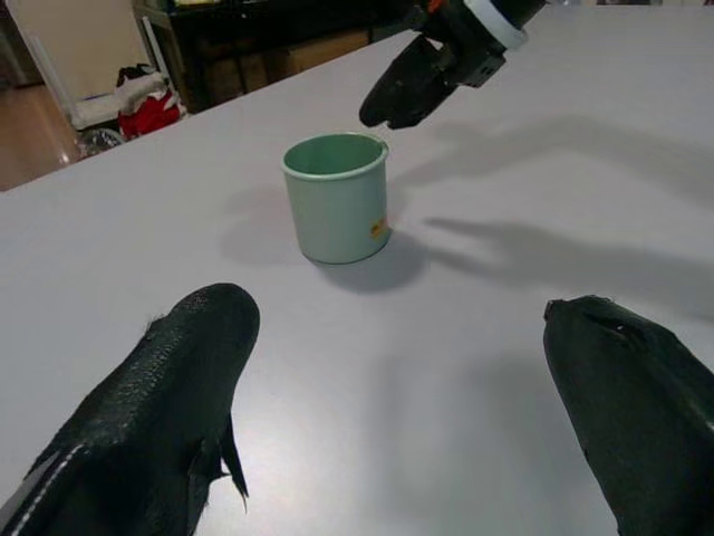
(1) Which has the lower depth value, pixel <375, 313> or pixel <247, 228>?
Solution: pixel <375, 313>
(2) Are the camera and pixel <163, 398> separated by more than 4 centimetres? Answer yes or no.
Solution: yes
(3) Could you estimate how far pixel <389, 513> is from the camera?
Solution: 20.7 centimetres
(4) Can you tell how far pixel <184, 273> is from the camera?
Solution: 34.8 centimetres
